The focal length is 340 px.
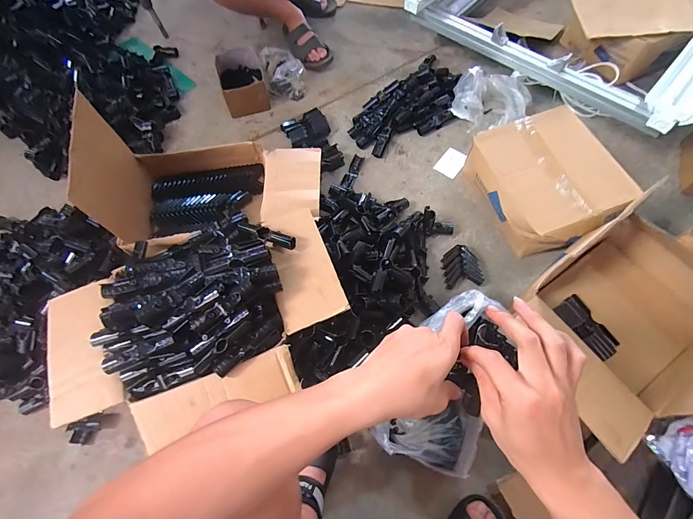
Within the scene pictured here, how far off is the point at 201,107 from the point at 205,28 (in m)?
0.48

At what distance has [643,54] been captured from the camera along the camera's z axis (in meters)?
1.01

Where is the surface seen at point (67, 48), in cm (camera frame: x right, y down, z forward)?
(-96.1, -72.8, 118.3)

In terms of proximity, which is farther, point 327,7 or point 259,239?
point 327,7

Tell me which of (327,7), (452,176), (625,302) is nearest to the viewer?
(625,302)

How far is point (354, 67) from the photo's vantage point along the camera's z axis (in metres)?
1.19

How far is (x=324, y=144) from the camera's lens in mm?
1033

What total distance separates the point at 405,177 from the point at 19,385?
1.04 meters

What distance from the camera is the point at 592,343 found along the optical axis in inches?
27.40

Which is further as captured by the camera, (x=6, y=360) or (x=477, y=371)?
(x=6, y=360)

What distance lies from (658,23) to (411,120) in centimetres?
75.4

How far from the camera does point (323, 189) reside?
0.97 m

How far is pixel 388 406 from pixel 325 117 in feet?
3.19

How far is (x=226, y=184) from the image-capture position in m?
0.96

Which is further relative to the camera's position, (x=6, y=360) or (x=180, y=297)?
(x=6, y=360)

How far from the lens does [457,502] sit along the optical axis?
66.4cm

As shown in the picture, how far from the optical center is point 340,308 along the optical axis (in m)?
0.69

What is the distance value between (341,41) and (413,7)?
298 mm

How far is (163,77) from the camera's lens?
114.8 centimetres

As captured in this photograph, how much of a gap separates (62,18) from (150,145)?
0.71 meters

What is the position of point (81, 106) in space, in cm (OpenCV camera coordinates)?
(-52.1, -30.0, 67.4)

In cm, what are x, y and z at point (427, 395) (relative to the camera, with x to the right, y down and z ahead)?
(7.4, 12.6, 31.7)

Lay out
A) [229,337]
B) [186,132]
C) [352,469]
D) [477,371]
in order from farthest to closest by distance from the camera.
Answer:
[186,132] > [352,469] > [229,337] > [477,371]
